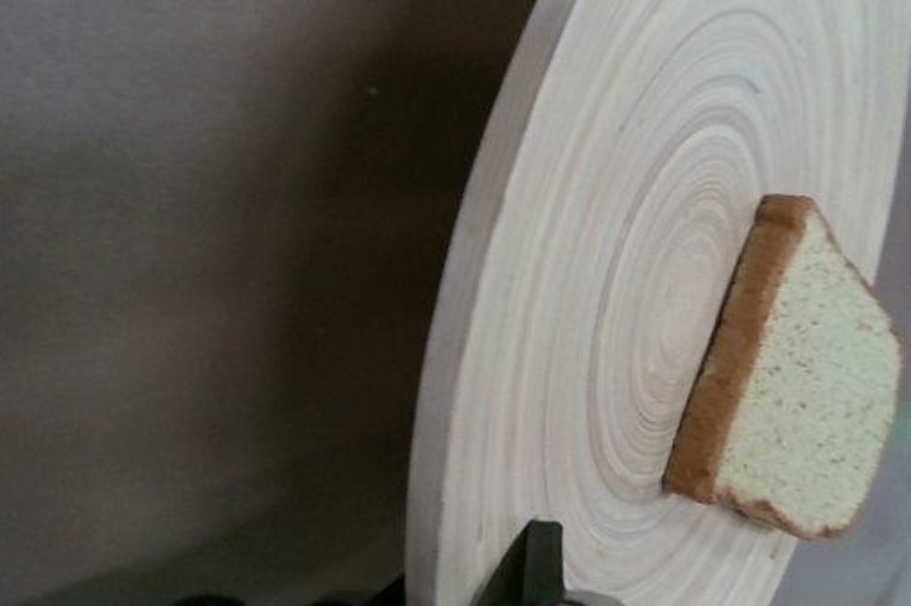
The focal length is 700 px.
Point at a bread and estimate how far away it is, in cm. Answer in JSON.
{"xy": [798, 373], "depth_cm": 24.3}
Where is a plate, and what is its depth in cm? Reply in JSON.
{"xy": [680, 221], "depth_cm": 19.9}
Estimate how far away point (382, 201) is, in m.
0.155
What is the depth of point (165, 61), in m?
0.114
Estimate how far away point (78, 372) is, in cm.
11.5
